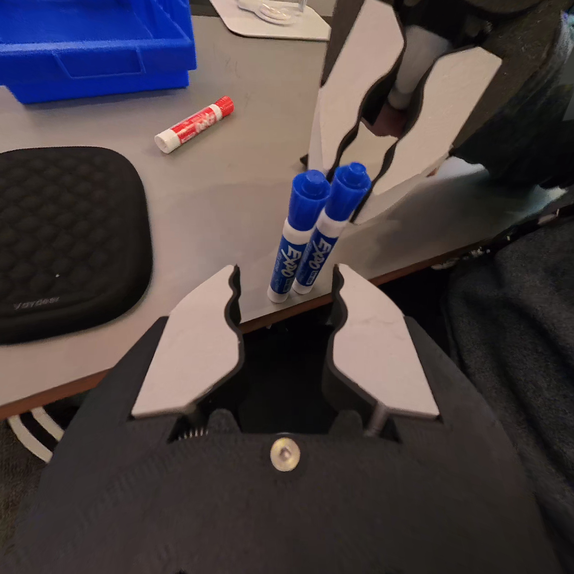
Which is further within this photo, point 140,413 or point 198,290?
point 198,290

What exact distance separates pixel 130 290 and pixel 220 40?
478 mm

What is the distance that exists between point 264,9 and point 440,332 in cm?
65.7

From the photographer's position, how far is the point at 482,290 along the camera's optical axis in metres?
0.229

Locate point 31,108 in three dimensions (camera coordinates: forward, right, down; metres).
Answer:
(0.264, -0.280, -0.196)

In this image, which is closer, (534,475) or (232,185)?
(534,475)

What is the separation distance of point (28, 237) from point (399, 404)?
0.847ft

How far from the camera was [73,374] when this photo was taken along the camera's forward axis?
0.160m

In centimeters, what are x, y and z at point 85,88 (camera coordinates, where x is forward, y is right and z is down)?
(27.1, -22.7, -22.3)

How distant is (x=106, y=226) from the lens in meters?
0.193

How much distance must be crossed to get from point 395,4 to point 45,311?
265 millimetres

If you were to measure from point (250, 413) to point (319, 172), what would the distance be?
187 mm

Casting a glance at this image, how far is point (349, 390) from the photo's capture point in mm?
66

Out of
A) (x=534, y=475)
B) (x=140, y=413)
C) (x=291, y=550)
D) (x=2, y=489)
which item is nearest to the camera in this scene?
(x=291, y=550)

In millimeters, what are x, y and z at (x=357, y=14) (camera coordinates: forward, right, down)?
(115, 34, -131)

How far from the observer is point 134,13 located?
388 mm

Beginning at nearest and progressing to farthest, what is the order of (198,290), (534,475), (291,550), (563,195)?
(291,550) < (198,290) < (534,475) < (563,195)

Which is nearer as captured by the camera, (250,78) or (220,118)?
(220,118)

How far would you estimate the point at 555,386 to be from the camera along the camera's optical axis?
6.27 inches

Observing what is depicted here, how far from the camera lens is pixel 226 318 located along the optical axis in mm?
90

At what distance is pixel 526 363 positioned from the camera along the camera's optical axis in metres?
0.177

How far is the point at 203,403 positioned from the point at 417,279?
28.1 centimetres

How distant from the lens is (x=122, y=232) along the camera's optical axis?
0.193 metres
